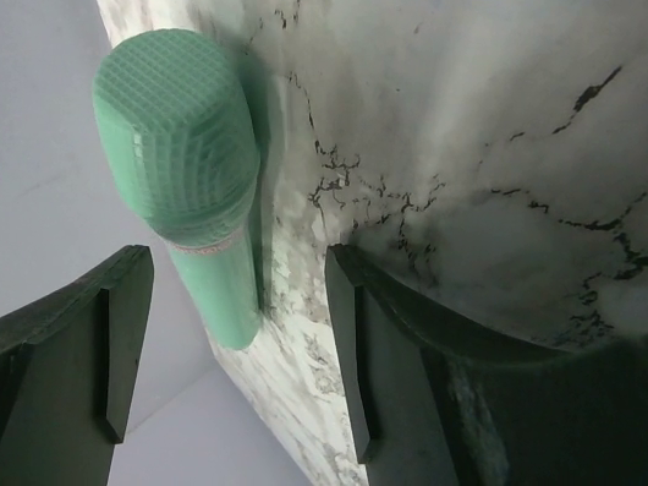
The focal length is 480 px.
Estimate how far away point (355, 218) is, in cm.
13.4
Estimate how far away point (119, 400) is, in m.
0.112
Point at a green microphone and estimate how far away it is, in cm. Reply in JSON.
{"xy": [171, 109], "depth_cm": 11.0}
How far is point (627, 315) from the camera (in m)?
0.078
